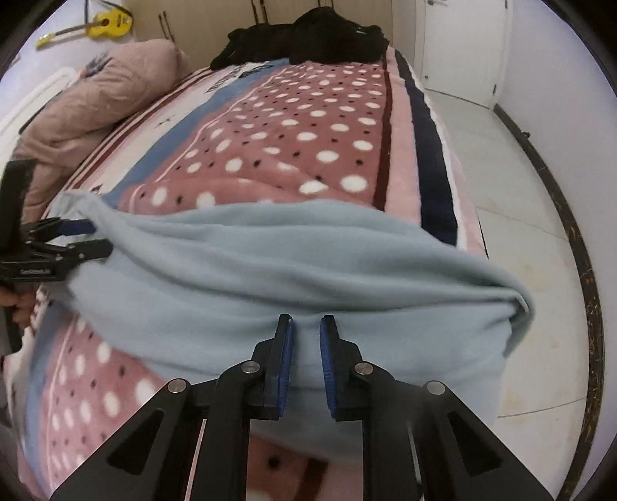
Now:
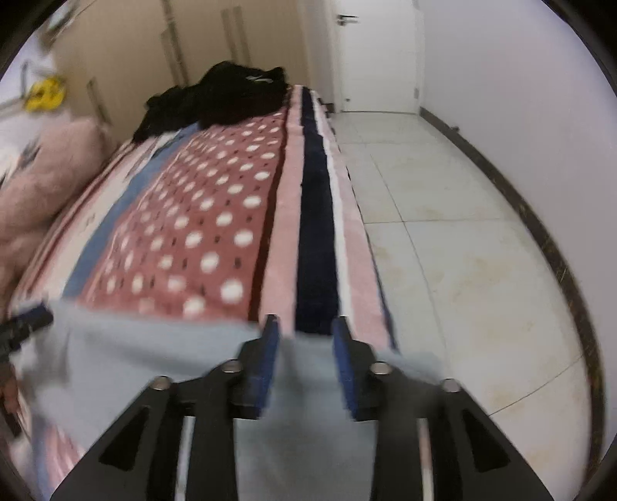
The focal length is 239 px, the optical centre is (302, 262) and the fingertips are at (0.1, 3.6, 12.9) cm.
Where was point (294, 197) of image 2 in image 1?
[407, 129]
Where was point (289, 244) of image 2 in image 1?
[409, 161]
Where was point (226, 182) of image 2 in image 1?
[335, 102]
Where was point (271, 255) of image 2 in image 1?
[393, 164]
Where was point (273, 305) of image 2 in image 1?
[398, 203]
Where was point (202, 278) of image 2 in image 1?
[319, 167]
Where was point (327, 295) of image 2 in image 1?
[447, 211]
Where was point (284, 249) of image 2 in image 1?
[404, 163]
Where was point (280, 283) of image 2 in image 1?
[405, 187]
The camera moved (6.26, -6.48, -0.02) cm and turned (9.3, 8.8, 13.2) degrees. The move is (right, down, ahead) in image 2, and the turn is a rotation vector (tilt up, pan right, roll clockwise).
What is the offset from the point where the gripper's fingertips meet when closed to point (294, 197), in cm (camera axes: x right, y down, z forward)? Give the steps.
In image 1: (407, 129)
Lens distortion: too large to triangulate
Depth ≈ 27.7 cm
Right of the camera ≈ -1.0 cm
Down from the camera ≈ -7.7 cm
Offset = (right, down, depth) - fingertips = (-1.0, -7.7, 27.7) - (0.1, 3.6, 12.9) = (-1.1, -11.3, 14.8) cm
Would the fingertips close on that exact spot? no
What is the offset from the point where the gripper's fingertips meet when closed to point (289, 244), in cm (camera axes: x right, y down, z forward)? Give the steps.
In image 1: (409, 161)
Lens distortion: too large to triangulate
Depth ≈ 23.0 cm
Right of the camera = (x - centre x) * depth / focal length = (289 - 302) * 23.0 / 239 = -1.3 cm
Down from the camera = (y - centre y) * depth / focal length = (244 - 262) * 23.0 / 239 = -1.7 cm
Offset = (right, down, depth) - fingertips = (-1.3, -1.7, 23.0) - (0.1, 3.6, 12.9) = (-1.4, -5.3, 10.1) cm
Would the fingertips close on that exact spot? no
